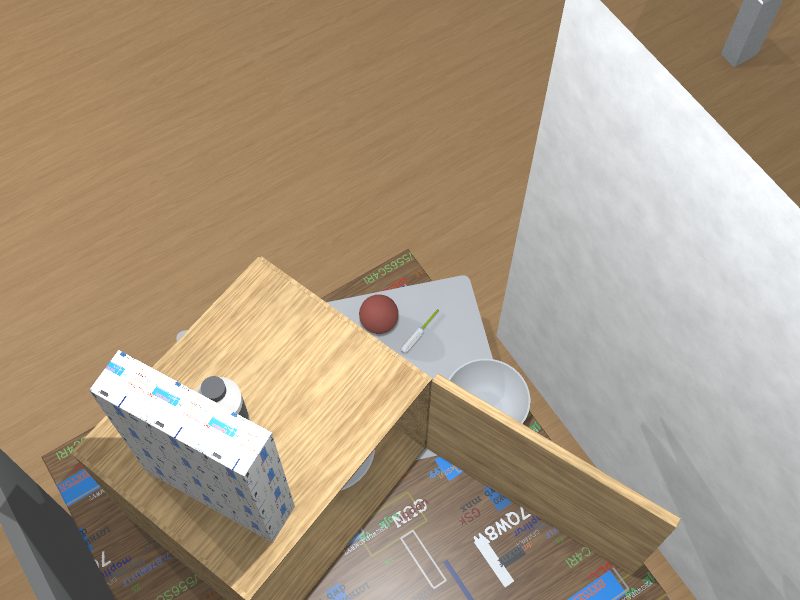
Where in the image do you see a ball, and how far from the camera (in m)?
[378, 314], 1.730 m

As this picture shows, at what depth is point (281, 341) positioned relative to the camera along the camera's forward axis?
4.787 feet

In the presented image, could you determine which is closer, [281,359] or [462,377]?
[281,359]

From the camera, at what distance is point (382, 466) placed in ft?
5.487

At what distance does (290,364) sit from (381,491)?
324mm

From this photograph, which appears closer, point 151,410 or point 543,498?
point 151,410

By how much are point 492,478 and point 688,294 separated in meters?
0.422

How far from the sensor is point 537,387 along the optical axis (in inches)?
98.43

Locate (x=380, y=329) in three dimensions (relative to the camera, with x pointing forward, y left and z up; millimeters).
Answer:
(1742, 32, -49)

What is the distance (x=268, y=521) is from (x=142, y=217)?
162.0 cm

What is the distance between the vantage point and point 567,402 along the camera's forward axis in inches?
93.41

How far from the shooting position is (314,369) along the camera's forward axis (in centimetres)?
144.0

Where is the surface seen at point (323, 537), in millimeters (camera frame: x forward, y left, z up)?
(1621, 118, -368)

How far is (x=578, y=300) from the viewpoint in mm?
2031

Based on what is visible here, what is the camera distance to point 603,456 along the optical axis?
2.346 metres

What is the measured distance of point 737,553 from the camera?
1981 mm

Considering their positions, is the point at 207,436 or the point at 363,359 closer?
the point at 207,436

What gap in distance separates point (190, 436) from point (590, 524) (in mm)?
681
